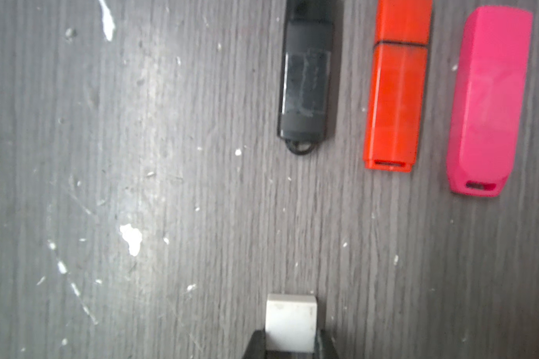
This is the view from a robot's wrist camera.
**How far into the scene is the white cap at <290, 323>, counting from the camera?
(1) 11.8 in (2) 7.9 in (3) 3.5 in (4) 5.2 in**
3

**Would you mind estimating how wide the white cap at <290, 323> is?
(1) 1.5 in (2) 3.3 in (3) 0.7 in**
3

